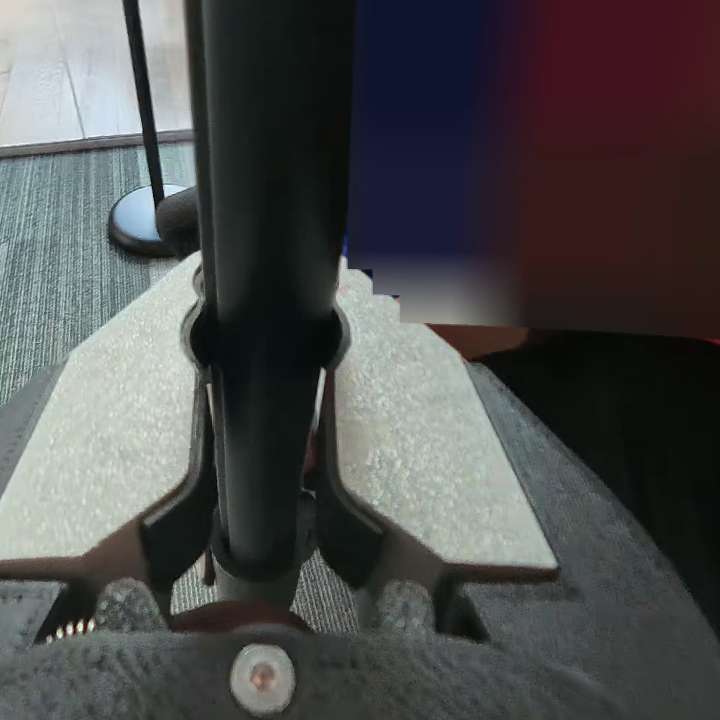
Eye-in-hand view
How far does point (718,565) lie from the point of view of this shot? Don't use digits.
Thirty-four centimetres
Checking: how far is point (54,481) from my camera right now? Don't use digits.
Seven centimetres
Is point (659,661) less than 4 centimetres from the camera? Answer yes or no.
No
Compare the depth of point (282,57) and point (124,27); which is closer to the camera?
Point (282,57)
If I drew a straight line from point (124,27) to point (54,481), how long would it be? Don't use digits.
Two hundred twenty-six centimetres
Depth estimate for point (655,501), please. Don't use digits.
Thirty-six centimetres
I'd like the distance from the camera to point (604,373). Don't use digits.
Forty centimetres
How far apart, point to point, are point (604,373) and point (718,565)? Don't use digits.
Twelve centimetres
